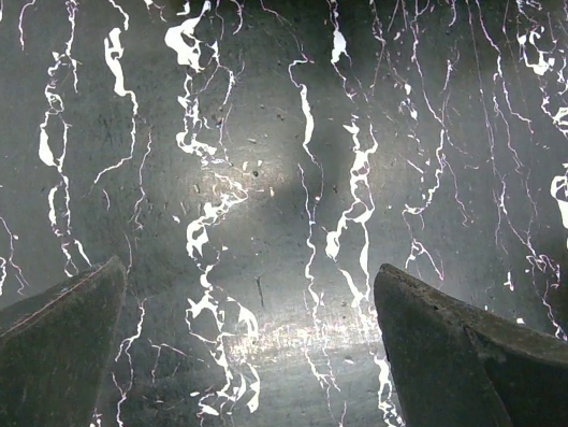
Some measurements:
- What's the distance from my viewpoint to the spot at 494,284? Answer in mm. A rough figure will do.
- 364mm
- Could you tell me how far apart the spot at 250,370 and the spot at 63,121 really are? Answer in mm. A rough figure will do.
- 229mm
- Check whether the distance from the camera to the spot at 520,112 is below 720mm. Yes or no?
- yes
- Find the distance between the spot at 169,403 and the spot at 60,88. Answer in mm. A rough figure will do.
- 242mm
- Estimate the camera's range to the spot at 250,370. Answer in mm. A rough figure will do.
- 311mm
- Say whether the spot at 437,215 sits closer to the lens than the spot at 63,121 does. Yes or no?
- no
- What's the distance from my viewpoint to the spot at 169,403? Answer in mm. A rough figure will do.
- 296mm
- Depth reading at the spot at 60,88? Answer in mm. A rough figure will do.
- 295mm
